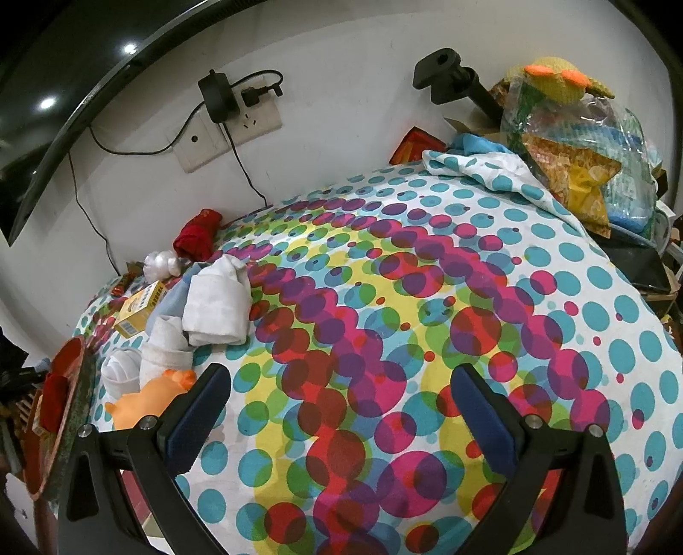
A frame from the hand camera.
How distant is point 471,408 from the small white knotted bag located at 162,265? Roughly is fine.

Approximately 40 cm.

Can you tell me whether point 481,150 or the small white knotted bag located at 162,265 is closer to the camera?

Point 481,150.

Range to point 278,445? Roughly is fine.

Approximately 13 cm.

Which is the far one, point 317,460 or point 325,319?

Point 325,319.

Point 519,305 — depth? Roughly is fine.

Approximately 14 cm.

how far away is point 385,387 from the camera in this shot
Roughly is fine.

Approximately 14 cm.

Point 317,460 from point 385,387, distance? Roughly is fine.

Approximately 6 cm.

